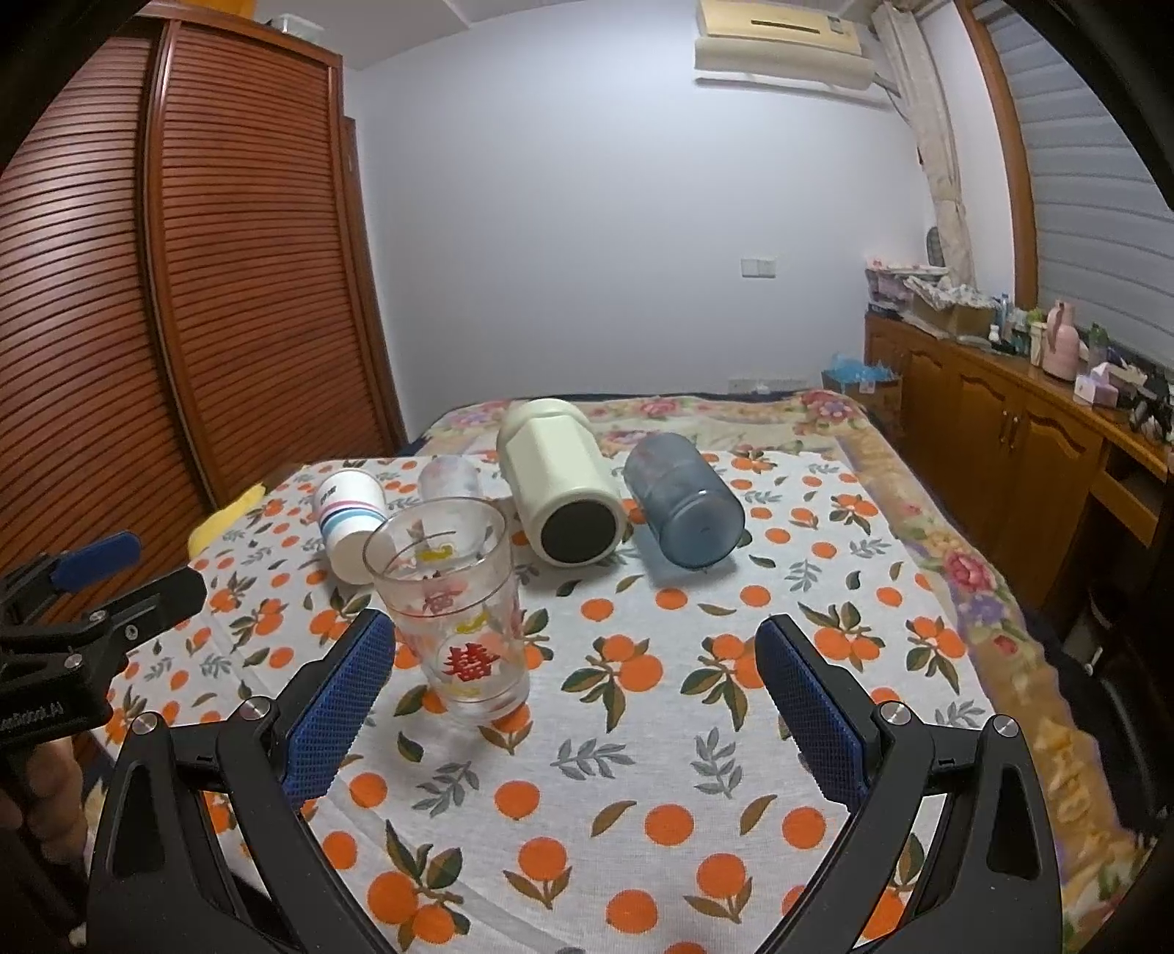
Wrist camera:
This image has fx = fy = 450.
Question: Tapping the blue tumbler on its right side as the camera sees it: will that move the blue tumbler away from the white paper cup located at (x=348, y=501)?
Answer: no

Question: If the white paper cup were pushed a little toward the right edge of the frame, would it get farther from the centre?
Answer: no

